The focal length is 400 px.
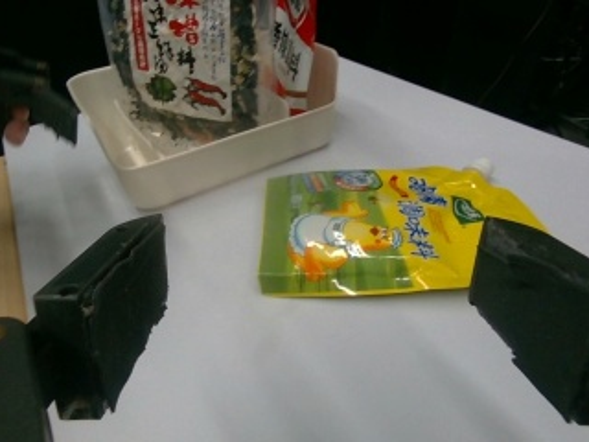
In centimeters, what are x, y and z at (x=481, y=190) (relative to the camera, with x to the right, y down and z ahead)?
(15.3, -2.5, 33.3)

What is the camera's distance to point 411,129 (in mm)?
445

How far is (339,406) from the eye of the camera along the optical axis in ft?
0.69

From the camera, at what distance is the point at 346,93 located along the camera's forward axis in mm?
534

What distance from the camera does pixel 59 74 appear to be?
1.02m

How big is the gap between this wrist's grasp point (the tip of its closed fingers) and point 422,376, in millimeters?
150

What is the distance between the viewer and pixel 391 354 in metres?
0.23

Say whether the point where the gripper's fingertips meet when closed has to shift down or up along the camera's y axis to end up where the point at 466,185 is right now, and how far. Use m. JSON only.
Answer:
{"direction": "up", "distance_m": 0.036}

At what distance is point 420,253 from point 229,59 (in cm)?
21.6

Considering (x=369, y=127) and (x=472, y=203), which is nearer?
(x=472, y=203)

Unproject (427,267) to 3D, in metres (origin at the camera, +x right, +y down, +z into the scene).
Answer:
(0.086, 0.030, 0.263)

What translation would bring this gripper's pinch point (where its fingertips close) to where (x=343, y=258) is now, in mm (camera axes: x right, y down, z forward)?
(28, 19, 156)

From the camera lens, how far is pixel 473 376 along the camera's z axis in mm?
220

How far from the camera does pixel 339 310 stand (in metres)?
0.26

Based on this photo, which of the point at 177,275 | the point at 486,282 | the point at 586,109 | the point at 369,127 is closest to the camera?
the point at 486,282

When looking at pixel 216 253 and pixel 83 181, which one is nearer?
pixel 216 253

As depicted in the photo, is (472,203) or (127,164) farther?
(127,164)

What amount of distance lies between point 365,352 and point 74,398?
19.3 cm

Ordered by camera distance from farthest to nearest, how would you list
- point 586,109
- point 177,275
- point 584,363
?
point 586,109
point 177,275
point 584,363

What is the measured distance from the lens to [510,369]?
223 millimetres

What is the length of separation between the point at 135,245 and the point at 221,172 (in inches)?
11.38

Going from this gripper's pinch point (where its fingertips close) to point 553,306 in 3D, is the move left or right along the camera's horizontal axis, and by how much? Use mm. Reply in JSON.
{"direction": "right", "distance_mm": 40}

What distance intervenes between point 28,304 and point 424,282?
0.914 feet

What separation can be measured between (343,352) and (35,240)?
274 millimetres

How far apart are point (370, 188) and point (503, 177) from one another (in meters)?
0.13

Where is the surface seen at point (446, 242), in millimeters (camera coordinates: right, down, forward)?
(106, 15, 284)

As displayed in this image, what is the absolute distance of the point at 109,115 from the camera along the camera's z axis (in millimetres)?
401
